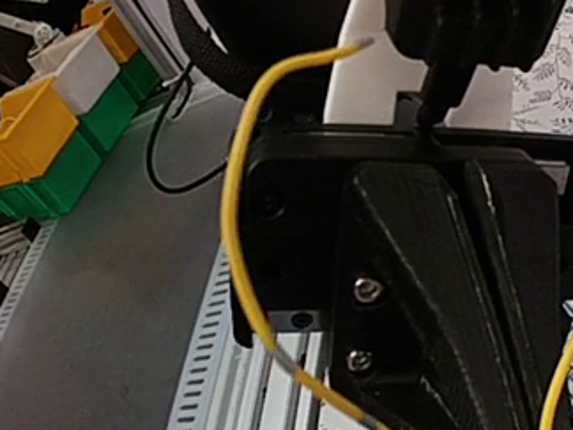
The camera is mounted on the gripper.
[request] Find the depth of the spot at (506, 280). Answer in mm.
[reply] 110 mm
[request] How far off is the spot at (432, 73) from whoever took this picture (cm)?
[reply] 13.1 cm
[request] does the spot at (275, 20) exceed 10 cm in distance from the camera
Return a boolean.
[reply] true
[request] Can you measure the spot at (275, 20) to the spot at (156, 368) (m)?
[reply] 0.386 m
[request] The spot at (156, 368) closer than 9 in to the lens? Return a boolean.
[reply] false
